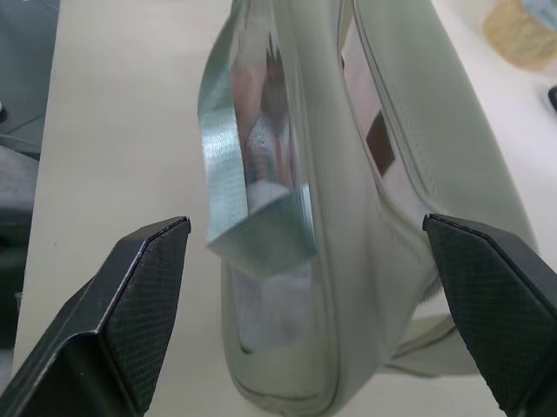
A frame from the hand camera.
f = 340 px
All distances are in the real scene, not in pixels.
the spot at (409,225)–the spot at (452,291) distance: 2.4 cm
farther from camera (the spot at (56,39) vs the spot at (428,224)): The spot at (56,39)
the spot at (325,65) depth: 10.7 cm
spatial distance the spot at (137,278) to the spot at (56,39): 32.3 cm
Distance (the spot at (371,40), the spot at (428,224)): 7.8 cm
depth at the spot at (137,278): 6.6 cm
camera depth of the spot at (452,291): 8.6 cm
